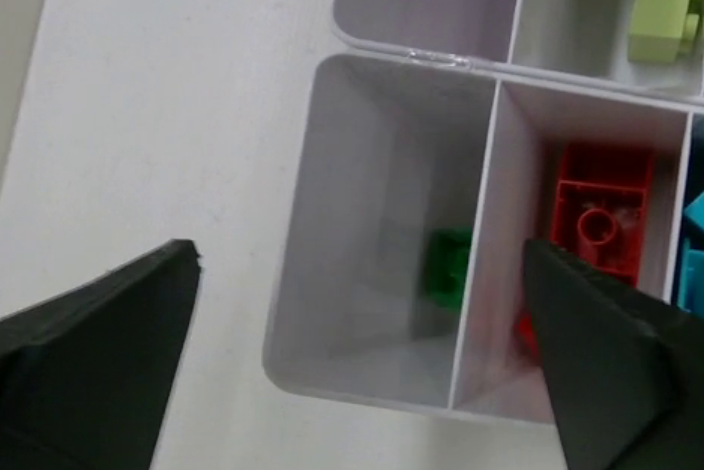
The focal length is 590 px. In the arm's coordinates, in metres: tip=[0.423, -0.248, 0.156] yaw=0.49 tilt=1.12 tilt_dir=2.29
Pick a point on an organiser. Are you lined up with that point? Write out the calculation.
Organiser: pixel (473, 18)
Going straight down, the gripper lands at: (496, 270)
Offset right in the picture ≈ 0.002 m
Offset up in the picture ≈ 0.111 m
Picture right, in the arm's axes = (cos(yaw), sin(yaw)) = (cos(0.49), sin(0.49)) = (0.882, 0.471)
Picture up, in the arm's axes = (-sin(yaw), cos(yaw)) = (-0.471, 0.882)
Move = offset right × picture right + offset up × picture up = 0.002 × (0.882, 0.471) + 0.111 × (-0.471, 0.882) = (-0.051, 0.099) m
Goal = tip + move = (0.423, -0.248) + (-0.051, 0.099) = (0.372, -0.149) m
Distance to move = √((-0.051)² + 0.099²) = 0.111 m
Lined up (within 0.02 m)? 0.111 ≥ 0.02, so no
